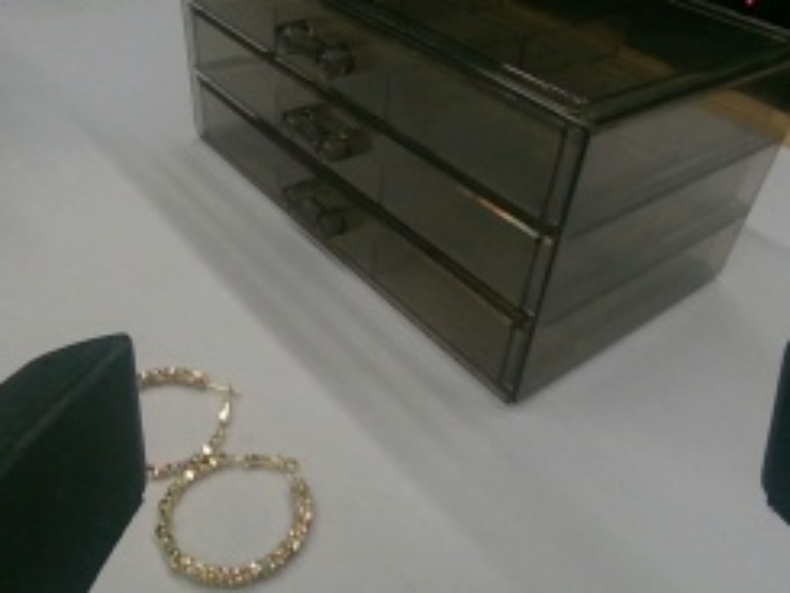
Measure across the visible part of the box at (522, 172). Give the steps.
Real span: about 26.0 cm
Edge pixels: (190, 60), (731, 243)
Apparent span = sqrt((731 - 190)^2 + (243 - 60)^2) = 571 px
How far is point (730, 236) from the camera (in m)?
0.286
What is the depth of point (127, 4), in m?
0.526
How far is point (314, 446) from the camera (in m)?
0.224
